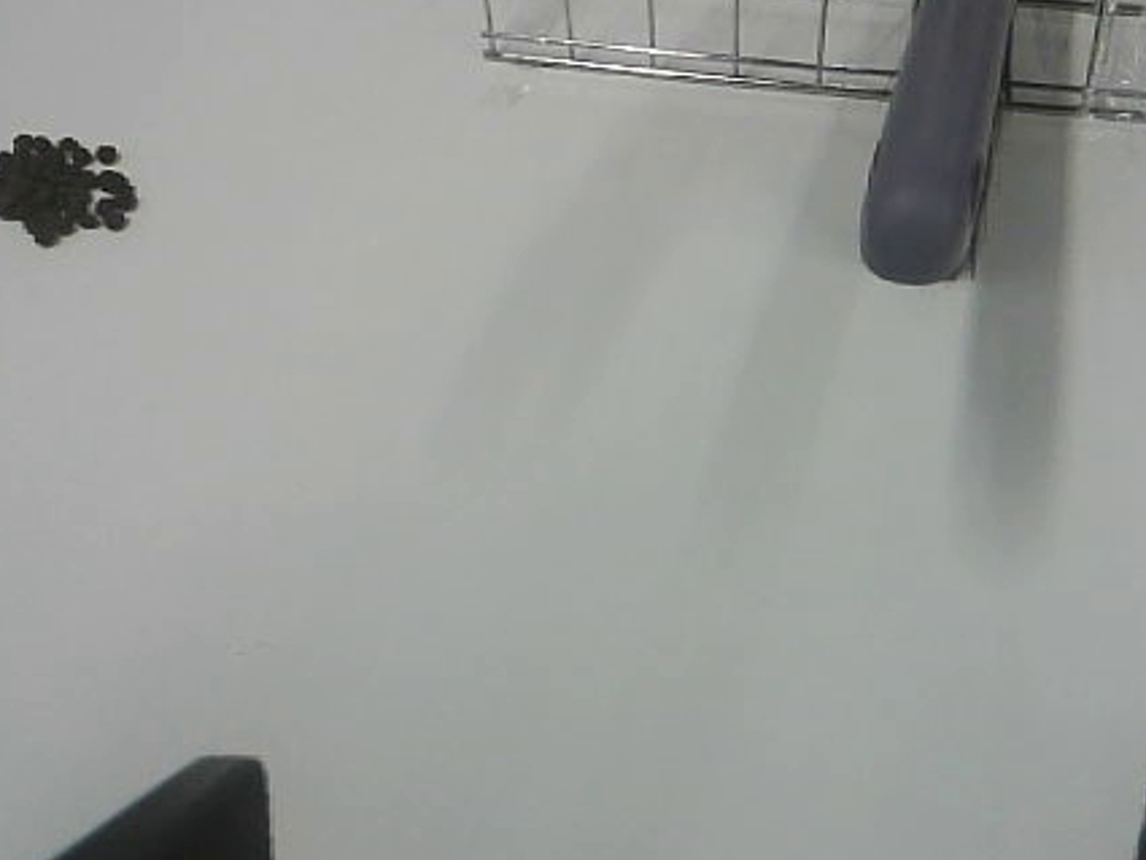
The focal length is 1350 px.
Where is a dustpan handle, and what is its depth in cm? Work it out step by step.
Location: (931, 157)
Edge pixels: (898, 79), (999, 98)
Span in pixels = sqrt((999 - 898)^2 + (98 - 79)^2) = 103 px
True span: about 2.7 cm
Distance = focal length * true span / span in pixels = 1350 * 2.7 / 103 = 35.4 cm
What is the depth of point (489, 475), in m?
0.443
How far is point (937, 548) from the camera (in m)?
0.419
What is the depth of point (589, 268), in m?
0.506
